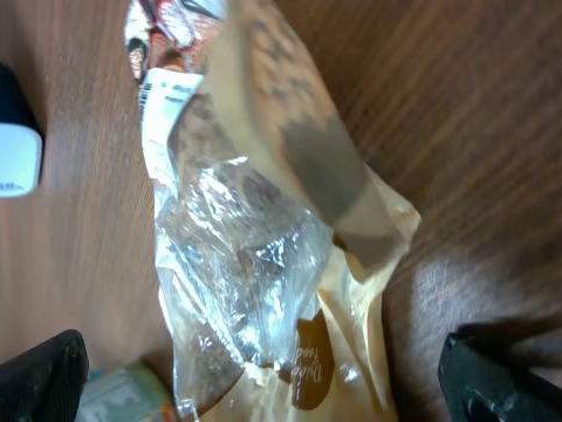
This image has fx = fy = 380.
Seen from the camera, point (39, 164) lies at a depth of 30.8 cm.
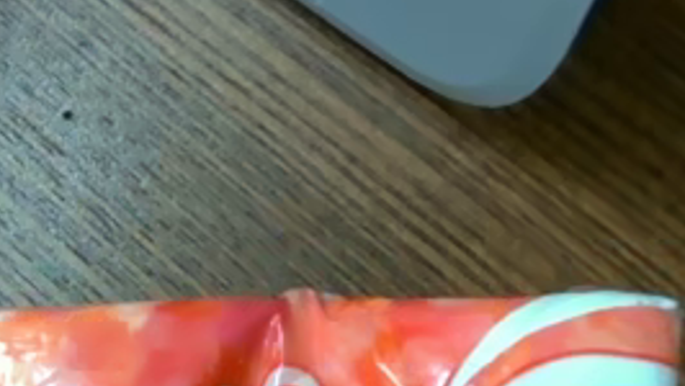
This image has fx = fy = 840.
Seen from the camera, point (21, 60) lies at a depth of 12.5 cm.
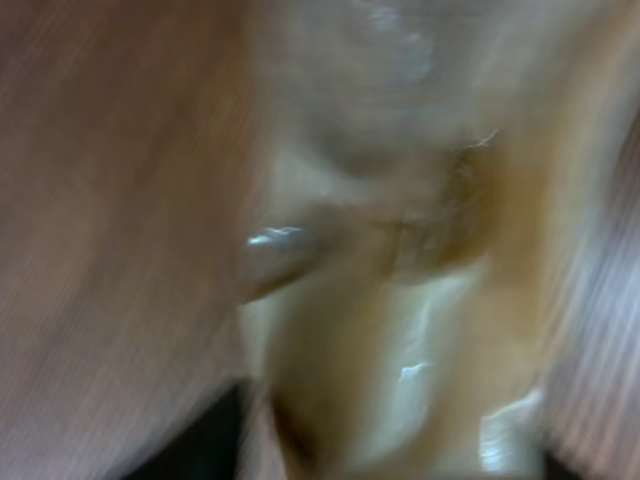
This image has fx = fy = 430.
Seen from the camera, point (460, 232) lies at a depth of 20.2 cm.
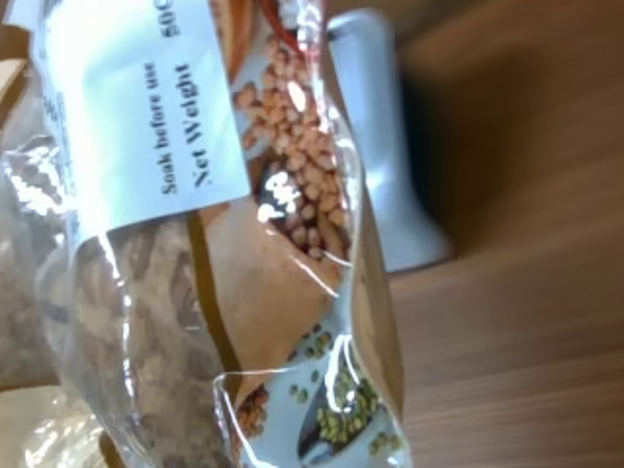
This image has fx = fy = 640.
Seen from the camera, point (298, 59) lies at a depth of 7.5 cm.
